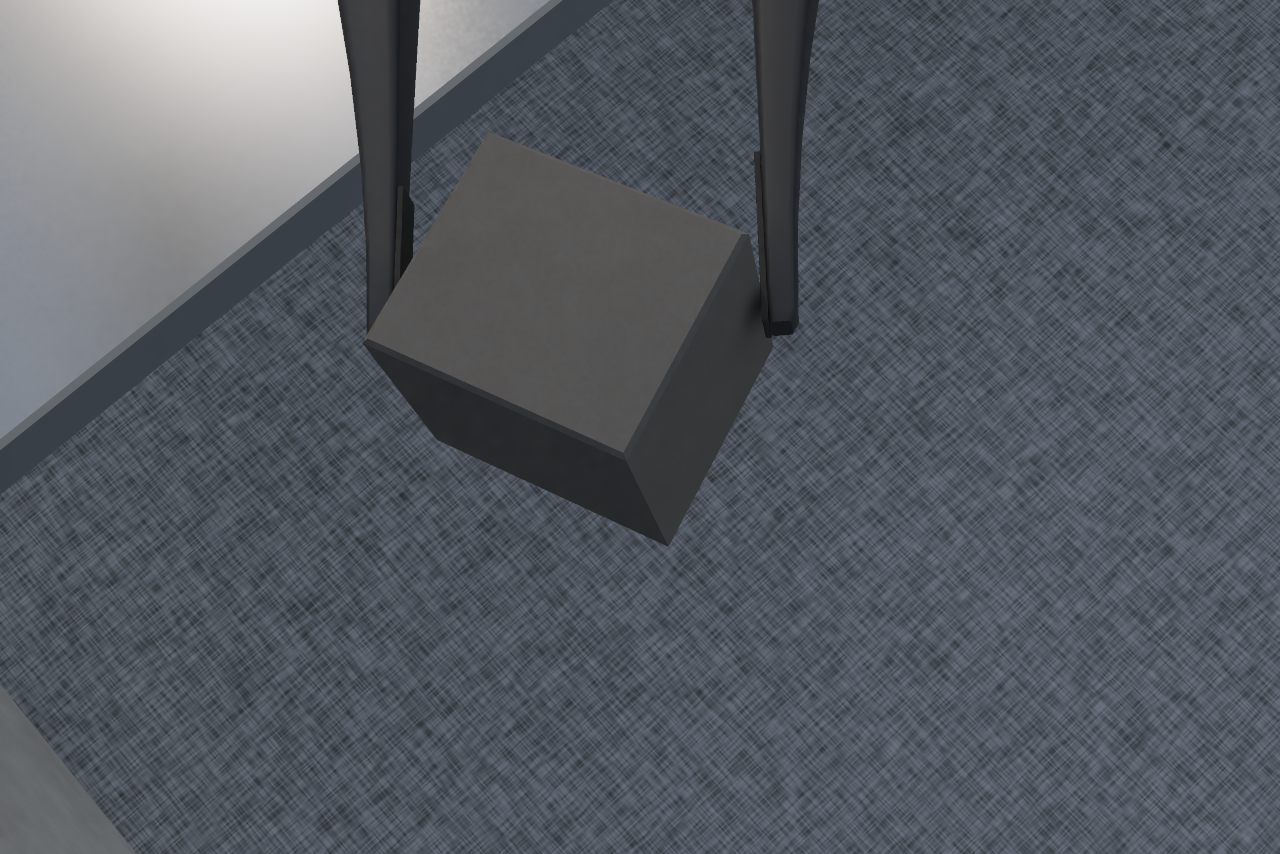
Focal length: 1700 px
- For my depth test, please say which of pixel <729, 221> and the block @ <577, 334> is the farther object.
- Pixel <729, 221>
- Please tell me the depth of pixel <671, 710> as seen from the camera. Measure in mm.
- 1176 millimetres
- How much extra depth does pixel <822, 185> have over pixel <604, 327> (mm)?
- 1066 millimetres
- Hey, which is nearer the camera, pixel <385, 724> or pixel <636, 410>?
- Pixel <636, 410>
